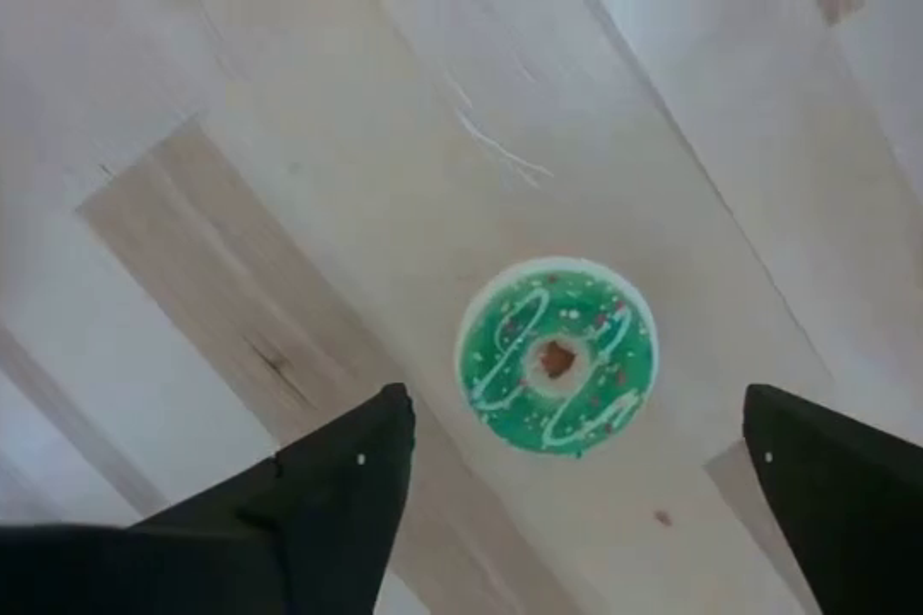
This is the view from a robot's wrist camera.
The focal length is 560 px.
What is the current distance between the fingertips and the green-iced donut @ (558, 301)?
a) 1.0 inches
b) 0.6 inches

a

